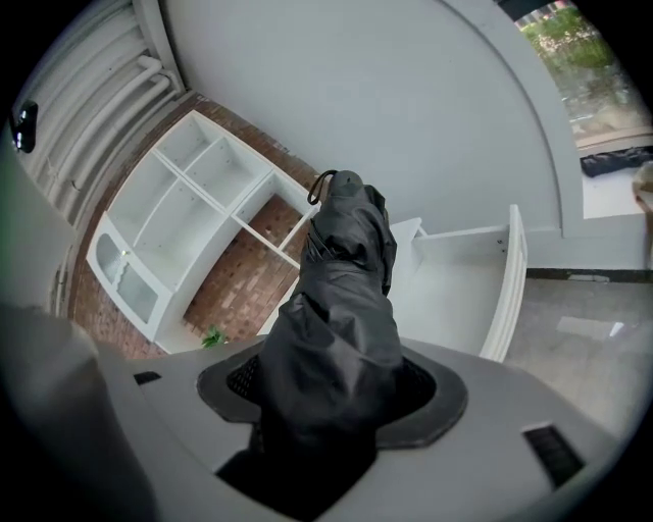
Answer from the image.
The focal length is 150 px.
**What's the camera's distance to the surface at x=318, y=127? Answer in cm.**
66.1 centimeters

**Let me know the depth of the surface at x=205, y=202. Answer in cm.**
73.7 centimeters

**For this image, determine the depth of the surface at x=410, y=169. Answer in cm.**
59.6 centimeters

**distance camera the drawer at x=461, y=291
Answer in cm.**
29.7 centimeters

